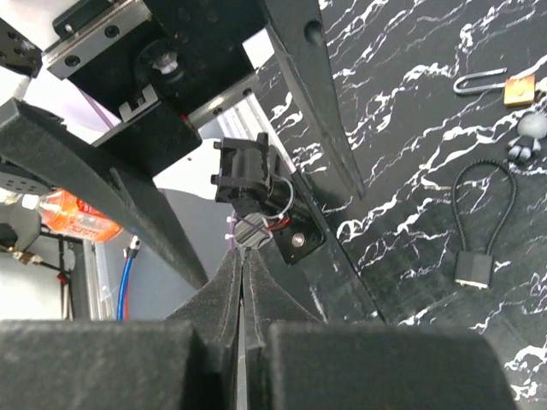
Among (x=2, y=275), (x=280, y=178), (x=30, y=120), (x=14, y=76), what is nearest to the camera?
(x=30, y=120)

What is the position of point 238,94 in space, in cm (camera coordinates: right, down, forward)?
(-1.9, -6.0, 20.1)

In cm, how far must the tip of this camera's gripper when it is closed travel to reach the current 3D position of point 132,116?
8.6

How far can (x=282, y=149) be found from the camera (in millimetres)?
603

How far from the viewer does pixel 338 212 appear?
510mm

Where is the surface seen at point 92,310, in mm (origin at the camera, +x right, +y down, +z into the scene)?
(-408, 238, 802)

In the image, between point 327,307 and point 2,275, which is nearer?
point 327,307

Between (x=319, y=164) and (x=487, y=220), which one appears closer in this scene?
(x=487, y=220)

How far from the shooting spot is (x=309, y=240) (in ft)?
1.71

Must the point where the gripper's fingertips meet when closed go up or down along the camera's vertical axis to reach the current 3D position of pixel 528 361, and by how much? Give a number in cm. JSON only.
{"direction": "down", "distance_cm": 12.2}

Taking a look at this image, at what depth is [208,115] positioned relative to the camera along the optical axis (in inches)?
7.93

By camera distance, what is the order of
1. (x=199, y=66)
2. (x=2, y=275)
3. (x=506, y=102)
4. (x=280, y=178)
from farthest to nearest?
1. (x=2, y=275)
2. (x=280, y=178)
3. (x=506, y=102)
4. (x=199, y=66)

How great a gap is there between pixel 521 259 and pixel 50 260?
2744mm

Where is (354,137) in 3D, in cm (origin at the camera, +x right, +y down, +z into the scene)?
(11.2, -9.5, 53.0)

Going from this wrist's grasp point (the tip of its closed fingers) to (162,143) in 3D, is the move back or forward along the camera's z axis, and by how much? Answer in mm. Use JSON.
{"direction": "forward", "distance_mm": 45}

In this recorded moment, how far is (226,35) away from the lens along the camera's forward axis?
160 millimetres

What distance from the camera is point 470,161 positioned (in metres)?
0.43

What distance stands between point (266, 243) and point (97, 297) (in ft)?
1.58

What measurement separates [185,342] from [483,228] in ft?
1.42

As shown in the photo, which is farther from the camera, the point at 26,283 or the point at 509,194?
the point at 26,283

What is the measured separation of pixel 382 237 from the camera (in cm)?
46.4

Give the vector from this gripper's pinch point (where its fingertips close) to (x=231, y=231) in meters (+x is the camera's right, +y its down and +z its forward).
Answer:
(-0.059, 0.023, 0.467)

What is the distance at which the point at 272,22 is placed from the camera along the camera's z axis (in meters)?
0.14

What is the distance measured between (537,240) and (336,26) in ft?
1.41

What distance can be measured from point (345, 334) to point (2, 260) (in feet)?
8.93

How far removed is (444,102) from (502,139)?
8.5cm

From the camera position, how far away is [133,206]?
0.548ft
